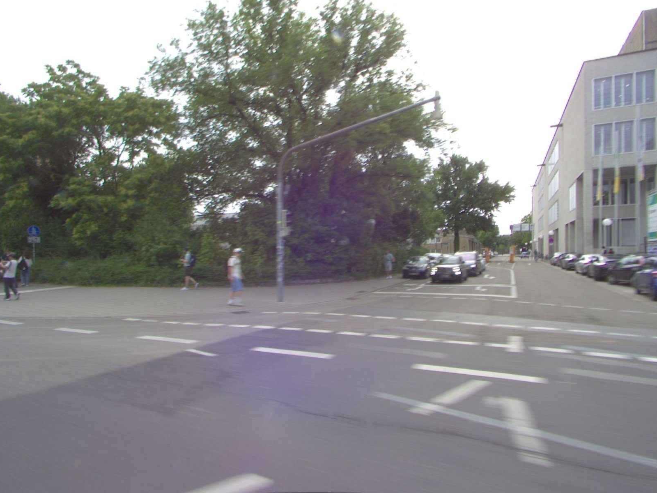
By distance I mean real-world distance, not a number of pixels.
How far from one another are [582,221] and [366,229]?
33.0 meters

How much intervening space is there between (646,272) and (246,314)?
14.8 metres

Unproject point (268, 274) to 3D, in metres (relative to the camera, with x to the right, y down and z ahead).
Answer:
(-2.98, 1.34, 19.84)

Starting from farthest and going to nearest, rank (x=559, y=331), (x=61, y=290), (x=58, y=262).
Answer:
(x=58, y=262), (x=61, y=290), (x=559, y=331)

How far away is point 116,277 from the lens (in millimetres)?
18552

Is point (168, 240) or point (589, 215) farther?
point (589, 215)

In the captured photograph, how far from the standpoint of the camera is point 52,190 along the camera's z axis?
2548cm

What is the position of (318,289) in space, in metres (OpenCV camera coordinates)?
(-0.49, 1.96, 18.91)

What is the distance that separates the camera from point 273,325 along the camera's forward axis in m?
9.05

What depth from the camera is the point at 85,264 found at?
19534 millimetres

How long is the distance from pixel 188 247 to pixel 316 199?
776 cm

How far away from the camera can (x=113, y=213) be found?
2087 centimetres

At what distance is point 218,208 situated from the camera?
23.8 m

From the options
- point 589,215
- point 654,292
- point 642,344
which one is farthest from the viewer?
point 589,215

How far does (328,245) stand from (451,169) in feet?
188

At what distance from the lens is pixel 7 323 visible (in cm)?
956

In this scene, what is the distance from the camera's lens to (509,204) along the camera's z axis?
235 feet

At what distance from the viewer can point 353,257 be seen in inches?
941

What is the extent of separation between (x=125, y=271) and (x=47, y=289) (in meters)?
3.23

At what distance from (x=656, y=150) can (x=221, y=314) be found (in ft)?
143

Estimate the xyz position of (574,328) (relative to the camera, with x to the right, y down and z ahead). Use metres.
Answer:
(5.39, 1.72, 9.06)

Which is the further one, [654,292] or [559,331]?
[654,292]

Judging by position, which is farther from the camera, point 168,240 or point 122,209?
point 122,209
